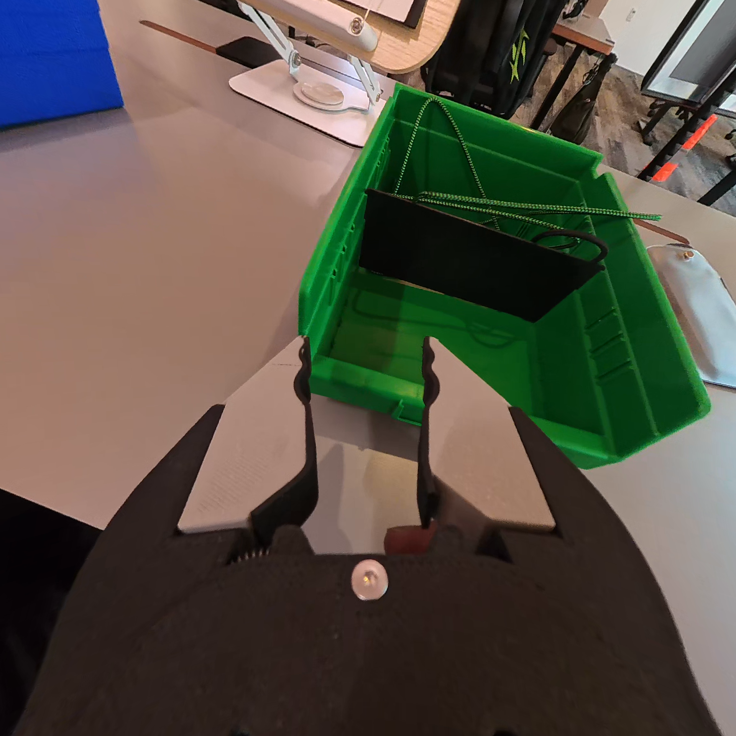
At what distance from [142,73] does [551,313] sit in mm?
581

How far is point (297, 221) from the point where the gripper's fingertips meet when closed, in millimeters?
227

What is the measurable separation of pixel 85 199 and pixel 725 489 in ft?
1.982

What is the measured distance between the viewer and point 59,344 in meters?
0.208

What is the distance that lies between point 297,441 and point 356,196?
0.185m

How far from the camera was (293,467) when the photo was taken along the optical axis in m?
0.073

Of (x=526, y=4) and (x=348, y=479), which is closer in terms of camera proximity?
(x=348, y=479)

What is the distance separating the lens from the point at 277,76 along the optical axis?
46.7 centimetres

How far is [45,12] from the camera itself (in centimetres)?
25.9

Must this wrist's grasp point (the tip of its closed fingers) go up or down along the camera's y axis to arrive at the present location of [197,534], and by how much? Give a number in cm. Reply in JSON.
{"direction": "down", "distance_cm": 4.7}

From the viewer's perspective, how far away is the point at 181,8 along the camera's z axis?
1.752 ft

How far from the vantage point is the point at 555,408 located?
247 mm

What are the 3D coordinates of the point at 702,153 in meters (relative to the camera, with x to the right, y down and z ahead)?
(3.568, -2.284, 3.294)

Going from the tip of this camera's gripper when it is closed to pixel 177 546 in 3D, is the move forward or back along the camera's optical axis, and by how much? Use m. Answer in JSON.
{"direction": "back", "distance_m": 0.095}

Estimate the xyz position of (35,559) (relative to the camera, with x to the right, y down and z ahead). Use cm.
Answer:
(-29.3, 16.9, 27.3)

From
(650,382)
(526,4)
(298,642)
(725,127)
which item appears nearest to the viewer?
(298,642)

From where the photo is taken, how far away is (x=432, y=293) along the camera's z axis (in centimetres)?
30.0

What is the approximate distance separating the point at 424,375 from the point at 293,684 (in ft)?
0.321

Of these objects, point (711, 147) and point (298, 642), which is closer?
point (298, 642)

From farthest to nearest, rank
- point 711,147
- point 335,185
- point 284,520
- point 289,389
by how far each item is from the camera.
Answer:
point 711,147 → point 335,185 → point 289,389 → point 284,520

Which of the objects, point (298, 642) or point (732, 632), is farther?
point (732, 632)

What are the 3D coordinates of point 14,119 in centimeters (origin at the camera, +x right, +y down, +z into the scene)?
(-32.2, -22.7, 28.1)

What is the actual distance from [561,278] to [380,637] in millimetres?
290

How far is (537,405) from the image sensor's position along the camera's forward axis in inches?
10.25

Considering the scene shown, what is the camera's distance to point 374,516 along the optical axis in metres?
0.194

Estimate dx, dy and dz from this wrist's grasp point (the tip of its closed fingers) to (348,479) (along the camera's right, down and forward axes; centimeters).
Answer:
(-1.3, 8.7, 4.9)

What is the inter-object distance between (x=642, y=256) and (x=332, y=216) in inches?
8.64
